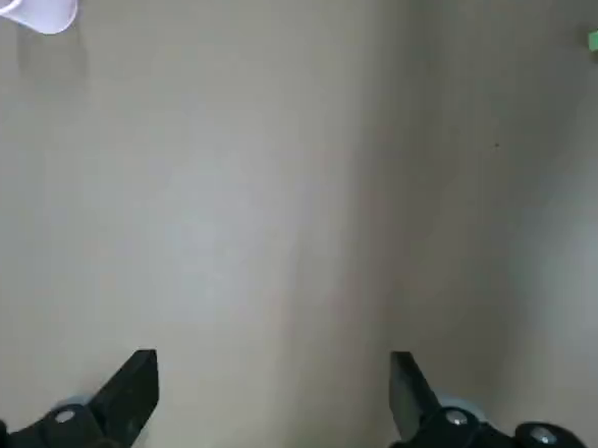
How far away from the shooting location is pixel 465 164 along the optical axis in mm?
533

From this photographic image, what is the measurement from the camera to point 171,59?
0.515 meters

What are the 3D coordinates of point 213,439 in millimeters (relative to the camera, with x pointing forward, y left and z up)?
(638, 140, -353)

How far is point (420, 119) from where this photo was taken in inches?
20.57

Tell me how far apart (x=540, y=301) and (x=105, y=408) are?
0.620m

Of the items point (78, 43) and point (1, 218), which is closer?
point (78, 43)

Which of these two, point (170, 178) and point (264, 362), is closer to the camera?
point (170, 178)

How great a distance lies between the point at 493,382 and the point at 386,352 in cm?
17.3

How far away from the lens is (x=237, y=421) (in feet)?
2.064

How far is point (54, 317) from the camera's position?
59.9 cm

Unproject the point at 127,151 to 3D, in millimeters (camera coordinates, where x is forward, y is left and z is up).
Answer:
(542, 235, 100)

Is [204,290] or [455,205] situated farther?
[204,290]

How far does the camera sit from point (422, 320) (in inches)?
22.94

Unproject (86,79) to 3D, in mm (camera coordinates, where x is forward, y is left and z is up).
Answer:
(524, 283, 192)

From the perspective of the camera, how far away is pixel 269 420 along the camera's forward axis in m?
0.627

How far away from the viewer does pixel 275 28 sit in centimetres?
50.4

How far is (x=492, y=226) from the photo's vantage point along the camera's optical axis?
55.0cm

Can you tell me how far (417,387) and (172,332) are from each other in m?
0.551

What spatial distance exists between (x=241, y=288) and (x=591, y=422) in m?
0.582

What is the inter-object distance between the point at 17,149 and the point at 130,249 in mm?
206

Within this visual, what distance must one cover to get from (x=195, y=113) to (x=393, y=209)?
0.299 meters
